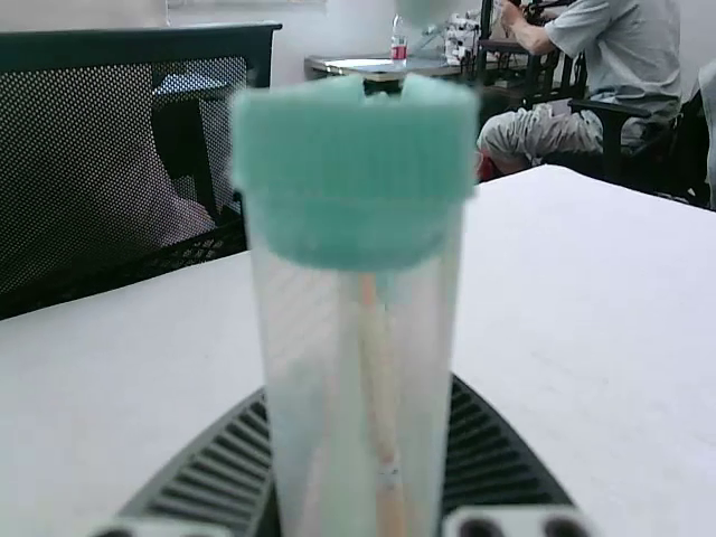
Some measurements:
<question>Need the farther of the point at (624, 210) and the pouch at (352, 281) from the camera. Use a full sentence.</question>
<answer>Of the point at (624, 210) and the pouch at (352, 281), the one farther from the camera is the point at (624, 210).</answer>
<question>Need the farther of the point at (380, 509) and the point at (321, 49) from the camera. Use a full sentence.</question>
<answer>Of the point at (380, 509) and the point at (321, 49), the one farther from the camera is the point at (321, 49).</answer>
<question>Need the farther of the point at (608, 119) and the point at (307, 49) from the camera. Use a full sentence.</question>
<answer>Of the point at (608, 119) and the point at (307, 49), the one farther from the camera is the point at (307, 49).</answer>
